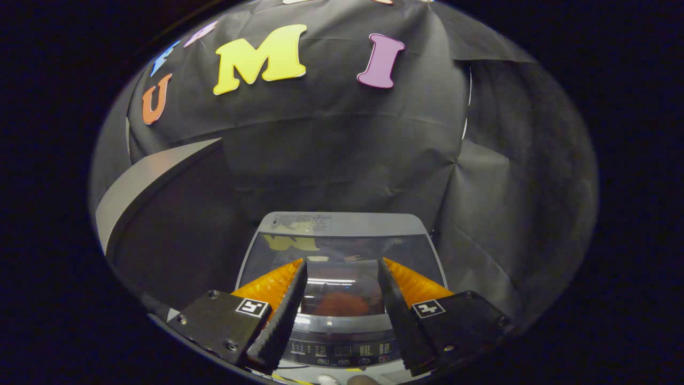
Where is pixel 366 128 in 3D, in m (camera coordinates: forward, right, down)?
(0.395, 0.048, -0.190)

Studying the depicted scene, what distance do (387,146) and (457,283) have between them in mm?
644

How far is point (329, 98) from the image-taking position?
0.342 meters

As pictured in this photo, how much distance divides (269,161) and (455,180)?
560 mm

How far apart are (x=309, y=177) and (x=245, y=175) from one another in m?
0.207

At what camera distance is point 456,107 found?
0.331m

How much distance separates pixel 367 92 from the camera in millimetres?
337

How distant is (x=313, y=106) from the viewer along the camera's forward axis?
0.353 m

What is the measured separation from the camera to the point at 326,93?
0.333m

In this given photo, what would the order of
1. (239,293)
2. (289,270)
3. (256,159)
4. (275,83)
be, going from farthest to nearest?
(256,159)
(275,83)
(289,270)
(239,293)

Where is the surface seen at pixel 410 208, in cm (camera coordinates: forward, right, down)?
(51.2, 19.7, 4.7)

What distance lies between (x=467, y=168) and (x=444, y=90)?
272 millimetres

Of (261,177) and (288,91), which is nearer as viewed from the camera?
(288,91)

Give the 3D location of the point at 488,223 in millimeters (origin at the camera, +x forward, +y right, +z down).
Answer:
(398, 447, 102)

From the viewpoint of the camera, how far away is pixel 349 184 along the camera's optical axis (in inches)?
19.18

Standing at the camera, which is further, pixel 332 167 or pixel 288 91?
pixel 332 167

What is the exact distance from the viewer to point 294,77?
300 mm

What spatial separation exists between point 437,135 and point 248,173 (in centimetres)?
55.5

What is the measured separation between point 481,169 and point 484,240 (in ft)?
0.865

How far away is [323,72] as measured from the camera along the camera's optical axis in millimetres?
294

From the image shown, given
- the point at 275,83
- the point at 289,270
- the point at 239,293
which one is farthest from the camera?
the point at 275,83

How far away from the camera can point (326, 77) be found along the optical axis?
30.4cm
